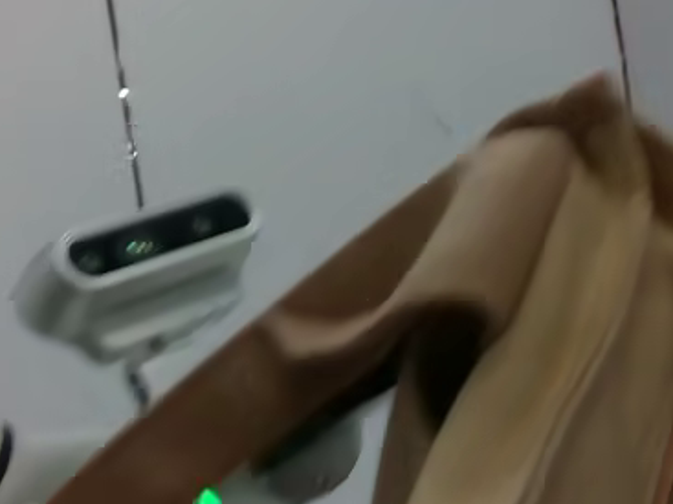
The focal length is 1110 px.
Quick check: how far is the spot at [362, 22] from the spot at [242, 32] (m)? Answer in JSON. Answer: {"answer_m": 0.096}
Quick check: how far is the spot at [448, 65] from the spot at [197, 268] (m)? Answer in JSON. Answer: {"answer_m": 0.639}
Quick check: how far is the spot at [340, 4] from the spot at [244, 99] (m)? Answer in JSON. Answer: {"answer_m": 0.110}
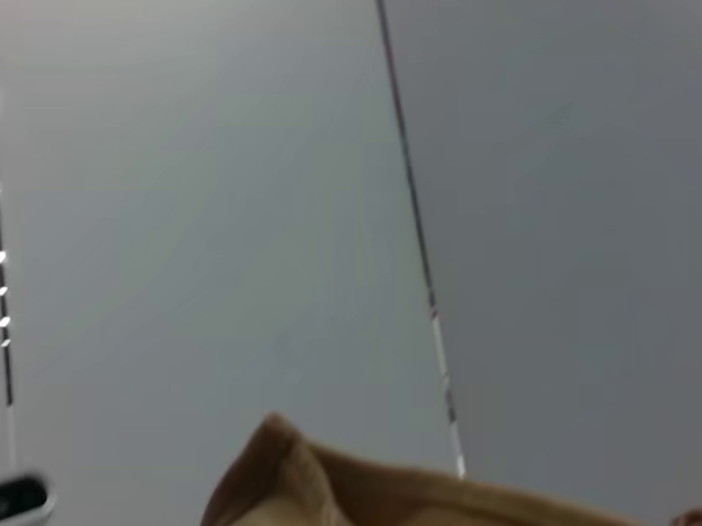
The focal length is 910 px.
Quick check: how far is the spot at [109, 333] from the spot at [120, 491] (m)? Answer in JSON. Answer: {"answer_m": 0.141}
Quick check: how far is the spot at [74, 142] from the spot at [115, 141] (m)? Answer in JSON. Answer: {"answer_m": 0.037}
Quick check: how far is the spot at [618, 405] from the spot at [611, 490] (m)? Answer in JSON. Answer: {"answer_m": 0.072}
